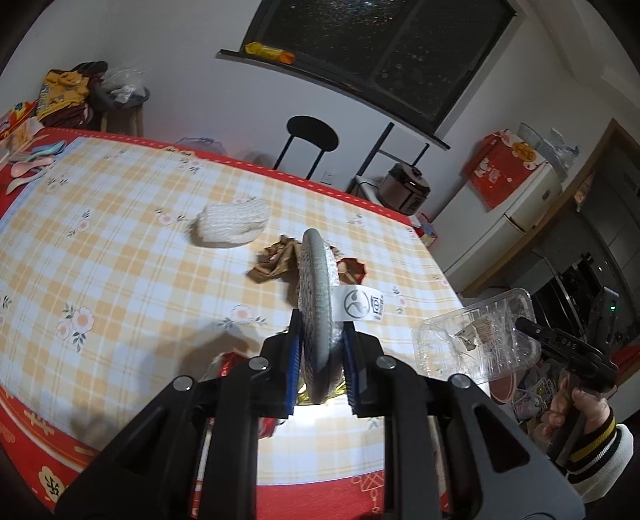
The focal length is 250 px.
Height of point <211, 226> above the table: 4.5 centimetres.
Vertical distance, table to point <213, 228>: 4.2 centimetres.
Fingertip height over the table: 20.3 centimetres.
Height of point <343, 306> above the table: 23.4 centimetres.
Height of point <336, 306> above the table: 23.3 centimetres.
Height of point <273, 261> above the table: 3.8 centimetres.
